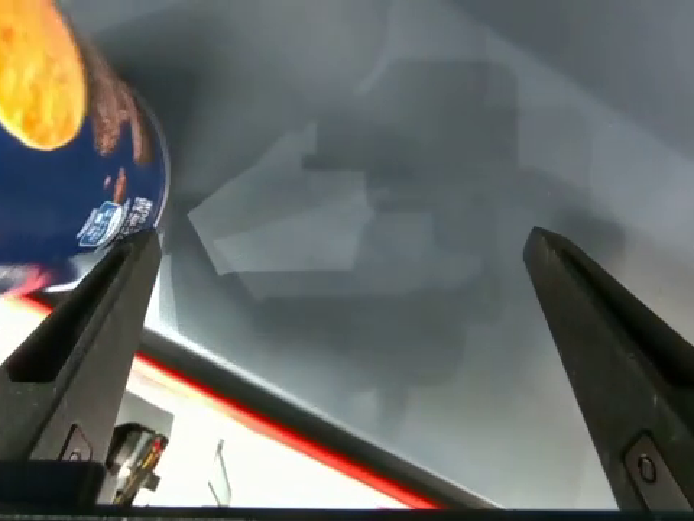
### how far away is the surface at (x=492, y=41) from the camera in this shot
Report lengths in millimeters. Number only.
163

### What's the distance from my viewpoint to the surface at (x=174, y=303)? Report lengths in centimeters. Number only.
14.0

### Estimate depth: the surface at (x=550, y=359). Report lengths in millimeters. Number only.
165

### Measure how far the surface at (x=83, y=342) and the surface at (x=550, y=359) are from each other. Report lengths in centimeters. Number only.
14.2

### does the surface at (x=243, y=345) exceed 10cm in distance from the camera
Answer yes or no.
Yes.

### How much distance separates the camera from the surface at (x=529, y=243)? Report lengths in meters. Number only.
0.134

